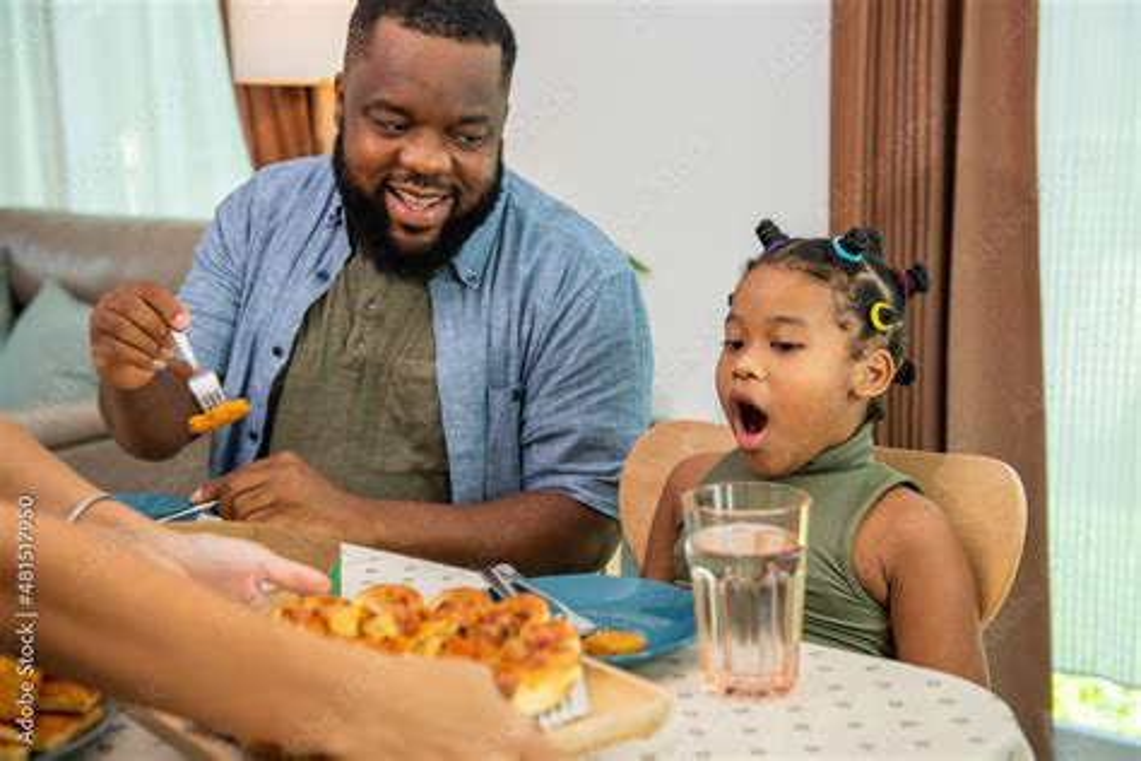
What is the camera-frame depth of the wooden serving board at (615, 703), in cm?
97.5
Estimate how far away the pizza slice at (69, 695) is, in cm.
105.8
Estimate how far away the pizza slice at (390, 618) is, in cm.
107.2
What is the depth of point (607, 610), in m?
1.326
